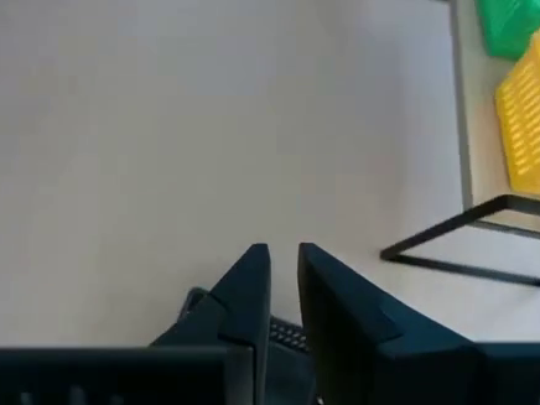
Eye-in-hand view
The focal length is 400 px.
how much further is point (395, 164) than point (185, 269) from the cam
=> 95mm
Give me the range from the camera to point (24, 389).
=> 33mm
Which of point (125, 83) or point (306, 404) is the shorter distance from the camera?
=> Point (306, 404)
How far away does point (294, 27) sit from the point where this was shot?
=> 524mm
